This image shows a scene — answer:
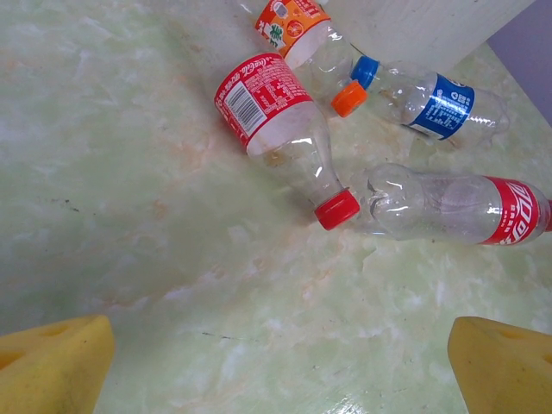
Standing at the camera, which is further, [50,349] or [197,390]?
[197,390]

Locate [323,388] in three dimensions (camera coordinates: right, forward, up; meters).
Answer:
(0.032, 0.222, -0.120)

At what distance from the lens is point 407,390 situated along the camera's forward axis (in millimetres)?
244

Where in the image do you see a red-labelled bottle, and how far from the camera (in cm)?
[274, 116], 22.6 cm

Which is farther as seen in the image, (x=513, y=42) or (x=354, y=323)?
(x=513, y=42)

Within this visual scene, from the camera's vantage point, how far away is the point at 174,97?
10.55 inches

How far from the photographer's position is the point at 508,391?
2.82 inches

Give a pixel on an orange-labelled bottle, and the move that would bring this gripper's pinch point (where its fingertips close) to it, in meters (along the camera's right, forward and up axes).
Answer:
[293,24], offset (0.014, 0.185, 0.181)

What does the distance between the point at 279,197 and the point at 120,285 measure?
5.07 inches

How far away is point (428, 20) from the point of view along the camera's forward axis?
0.33m

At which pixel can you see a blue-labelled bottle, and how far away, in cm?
(435, 103), 31.6 cm

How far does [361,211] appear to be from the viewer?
25.7cm

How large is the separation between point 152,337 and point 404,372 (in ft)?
0.59

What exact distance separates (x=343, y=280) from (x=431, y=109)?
0.613 ft

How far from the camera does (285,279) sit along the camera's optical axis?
0.24 meters

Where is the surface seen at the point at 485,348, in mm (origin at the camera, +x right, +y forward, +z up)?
(49, 79, -33)

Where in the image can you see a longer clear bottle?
(448, 208)

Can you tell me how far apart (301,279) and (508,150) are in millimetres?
349

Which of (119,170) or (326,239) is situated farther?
(326,239)

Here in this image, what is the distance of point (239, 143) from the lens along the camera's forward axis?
27.4 centimetres

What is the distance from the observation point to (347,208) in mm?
233
